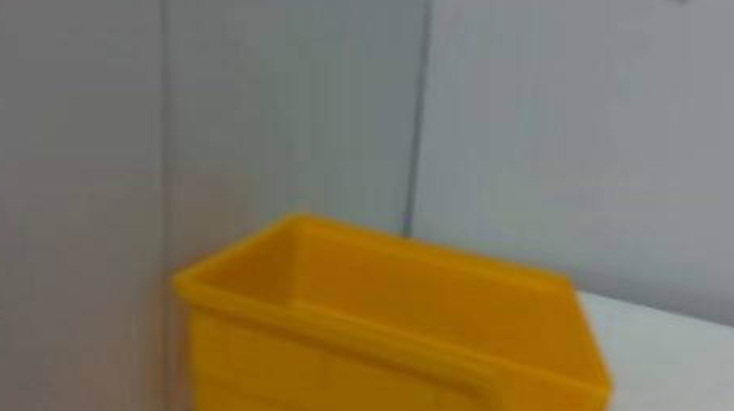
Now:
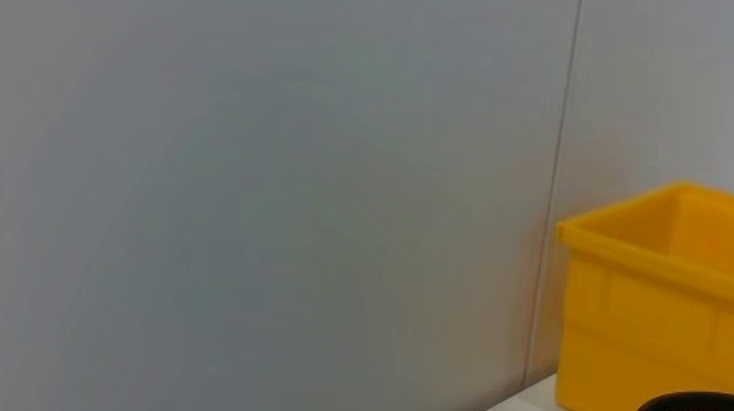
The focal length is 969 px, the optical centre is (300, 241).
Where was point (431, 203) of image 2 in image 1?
[25, 281]
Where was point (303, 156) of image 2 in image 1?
out of view
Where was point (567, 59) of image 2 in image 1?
[163, 108]
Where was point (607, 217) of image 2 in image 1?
[224, 263]
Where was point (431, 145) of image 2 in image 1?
[14, 221]
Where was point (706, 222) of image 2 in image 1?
[323, 250]
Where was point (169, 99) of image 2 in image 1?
out of view
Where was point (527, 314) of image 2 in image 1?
[159, 368]
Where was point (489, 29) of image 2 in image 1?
[65, 89]
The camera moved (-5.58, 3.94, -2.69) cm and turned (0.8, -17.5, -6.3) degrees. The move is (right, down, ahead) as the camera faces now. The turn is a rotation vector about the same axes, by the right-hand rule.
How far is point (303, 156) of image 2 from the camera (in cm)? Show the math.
In image 1: out of view, so can't triangulate
Estimated depth ≈ 43.5 cm
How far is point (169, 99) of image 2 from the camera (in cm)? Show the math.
In image 1: out of view, so can't triangulate
Estimated depth ≈ 37.7 cm
